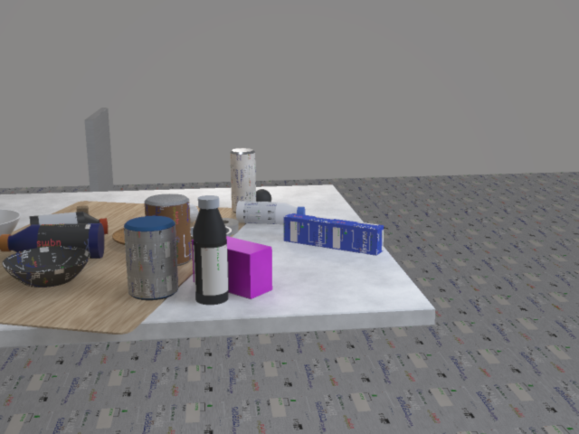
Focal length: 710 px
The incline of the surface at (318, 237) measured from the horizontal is 90°.
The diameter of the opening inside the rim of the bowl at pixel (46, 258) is 12.9 cm.
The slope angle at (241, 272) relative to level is 90°.
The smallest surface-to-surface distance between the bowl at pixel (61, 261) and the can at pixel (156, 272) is 8.5 cm.
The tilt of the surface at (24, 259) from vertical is 36°.
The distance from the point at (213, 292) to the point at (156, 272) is 8.8 cm.
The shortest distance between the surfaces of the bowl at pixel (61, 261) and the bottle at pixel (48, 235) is 1.0 cm.
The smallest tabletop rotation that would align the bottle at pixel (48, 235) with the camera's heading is 86°.
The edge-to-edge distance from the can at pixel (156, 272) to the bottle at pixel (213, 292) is 3.1 cm.
